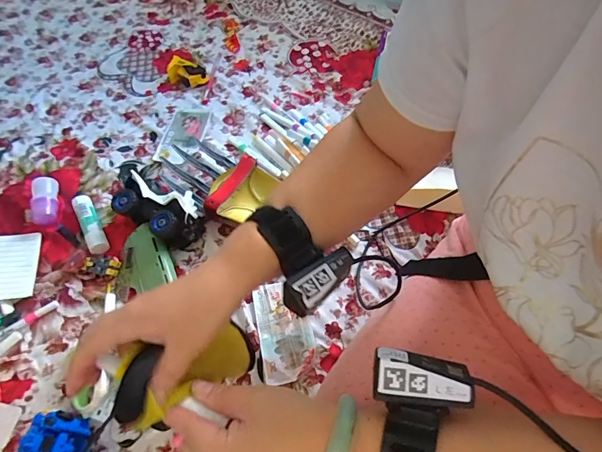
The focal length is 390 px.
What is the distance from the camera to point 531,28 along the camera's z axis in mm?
195

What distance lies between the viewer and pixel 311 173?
1.159ft

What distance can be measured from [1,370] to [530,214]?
605 mm

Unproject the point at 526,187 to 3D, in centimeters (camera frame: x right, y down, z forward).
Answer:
(14.5, -2.4, 24.4)

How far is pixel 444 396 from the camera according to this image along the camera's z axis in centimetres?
26.4

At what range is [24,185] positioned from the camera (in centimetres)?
62.8

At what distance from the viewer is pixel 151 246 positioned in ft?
1.779

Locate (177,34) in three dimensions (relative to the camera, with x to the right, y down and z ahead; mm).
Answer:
(-267, -416, 863)

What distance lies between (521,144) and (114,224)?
0.551m

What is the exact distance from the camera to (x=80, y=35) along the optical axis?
0.882 m

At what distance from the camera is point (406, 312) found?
0.396 m

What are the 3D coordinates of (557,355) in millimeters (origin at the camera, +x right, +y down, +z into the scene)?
(189, 95, 276)

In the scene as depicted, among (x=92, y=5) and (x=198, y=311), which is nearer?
(x=198, y=311)

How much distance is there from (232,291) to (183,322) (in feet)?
0.144

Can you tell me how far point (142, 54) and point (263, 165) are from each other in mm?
410

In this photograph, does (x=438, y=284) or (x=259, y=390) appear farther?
(x=438, y=284)

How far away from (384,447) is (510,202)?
186 mm

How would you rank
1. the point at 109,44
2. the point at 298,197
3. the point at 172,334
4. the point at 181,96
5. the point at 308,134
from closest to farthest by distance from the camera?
the point at 172,334
the point at 298,197
the point at 308,134
the point at 181,96
the point at 109,44

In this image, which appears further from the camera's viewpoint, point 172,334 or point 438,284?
point 438,284

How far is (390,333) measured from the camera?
0.378m

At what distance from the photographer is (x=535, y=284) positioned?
27.3 cm

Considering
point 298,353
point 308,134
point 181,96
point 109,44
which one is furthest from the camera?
point 109,44

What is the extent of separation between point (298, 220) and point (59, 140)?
0.570m
